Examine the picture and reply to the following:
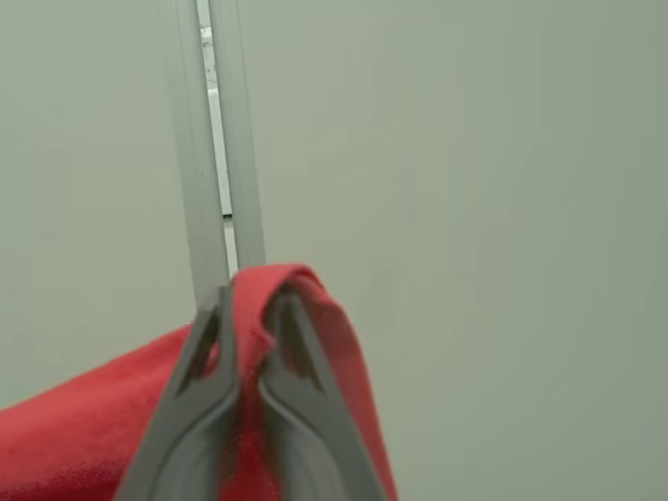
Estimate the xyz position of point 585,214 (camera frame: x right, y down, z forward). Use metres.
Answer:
(0.211, -0.031, 0.560)

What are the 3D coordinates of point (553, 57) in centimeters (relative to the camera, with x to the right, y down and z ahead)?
(18.2, -16.4, 54.9)

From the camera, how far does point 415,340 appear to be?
0.58 meters

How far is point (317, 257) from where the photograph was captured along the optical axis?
582 mm

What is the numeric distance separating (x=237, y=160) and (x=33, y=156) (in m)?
0.22

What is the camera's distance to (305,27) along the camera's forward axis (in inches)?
22.18

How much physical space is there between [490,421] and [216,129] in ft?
1.23

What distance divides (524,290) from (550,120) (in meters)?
0.15

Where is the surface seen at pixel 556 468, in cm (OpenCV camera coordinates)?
(19.8, 19.7, 58.6)

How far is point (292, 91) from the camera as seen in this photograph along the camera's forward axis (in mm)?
570

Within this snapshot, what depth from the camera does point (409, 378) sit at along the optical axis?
1.932 feet

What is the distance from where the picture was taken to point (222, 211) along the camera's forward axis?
1.913 feet

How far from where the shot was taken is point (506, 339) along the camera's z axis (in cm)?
57.7

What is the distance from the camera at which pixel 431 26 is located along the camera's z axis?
55.5 cm

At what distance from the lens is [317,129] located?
1.876ft

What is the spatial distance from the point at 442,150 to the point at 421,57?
0.09 metres

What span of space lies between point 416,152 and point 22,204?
0.40 metres

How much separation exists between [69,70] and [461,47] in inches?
14.78
